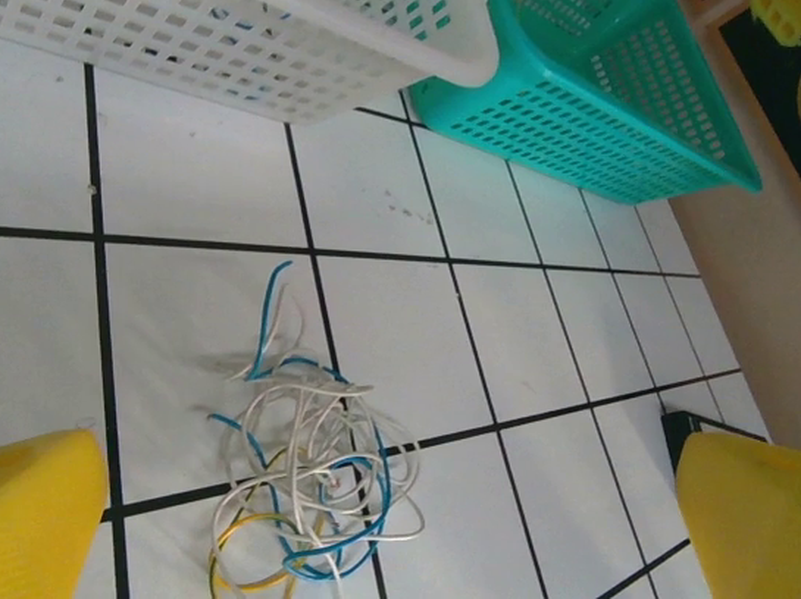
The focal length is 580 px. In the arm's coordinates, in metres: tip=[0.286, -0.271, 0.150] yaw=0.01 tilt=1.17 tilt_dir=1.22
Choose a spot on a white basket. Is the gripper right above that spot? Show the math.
White basket: pixel (180, 3)
Going straight down, the gripper lands at: (107, 539)
Gap right in the picture ≈ -0.040 m, ignoring height (the point only appears right of the landing spot because of the viewpoint)
Gap up in the picture ≈ 0.159 m
Picture right, in the arm's axes = (cos(yaw), sin(yaw)) = (cos(0.01), sin(0.01)) = (1.000, 0.010)
Picture up, in the arm's axes = (-sin(yaw), cos(yaw)) = (-0.010, 1.000)
Move = gap right × picture right + gap up × picture up = -0.040 × (1.000, 0.010) + 0.159 × (-0.010, 1.000) = (-0.042, 0.159) m
Target = tip + move = (0.286, -0.271) + (-0.042, 0.159) = (0.244, -0.112) m
Distance to move = √((-0.042)² + 0.159²) = 0.164 m
Lined up (within 0.02 m)? 0.164 ≥ 0.02, so no
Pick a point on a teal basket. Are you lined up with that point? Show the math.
Teal basket: pixel (604, 99)
Going straight down, the gripper lands at: (107, 539)
Gap right in the picture ≈ 0.182 m
Gap up in the picture ≈ 0.233 m
Picture right, in the arm's axes = (cos(yaw), sin(yaw)) = (cos(0.01), sin(0.01)) = (1.000, 0.010)
Picture up, in the arm's axes = (-sin(yaw), cos(yaw)) = (-0.010, 1.000)
Move = gap right × picture right + gap up × picture up = 0.182 × (1.000, 0.010) + 0.233 × (-0.010, 1.000) = (0.180, 0.235) m
Target = tip + move = (0.286, -0.271) + (0.180, 0.235) = (0.466, -0.036) m
Distance to move = √(0.180² + 0.235²) = 0.296 m
Lined up (within 0.02 m)? 0.296 ≥ 0.02, so no
